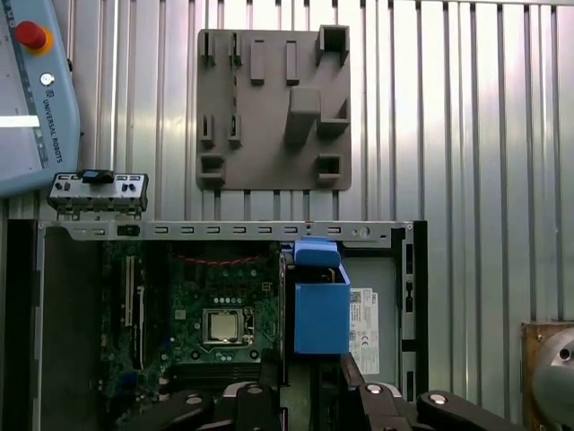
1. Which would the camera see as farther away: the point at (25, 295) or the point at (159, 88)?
I think the point at (159, 88).
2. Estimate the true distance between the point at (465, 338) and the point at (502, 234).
The distance is about 15.4 cm.
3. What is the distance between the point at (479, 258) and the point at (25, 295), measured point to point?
That's roughly 52.4 cm.
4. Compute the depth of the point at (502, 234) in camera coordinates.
Estimated at 49.2 cm.
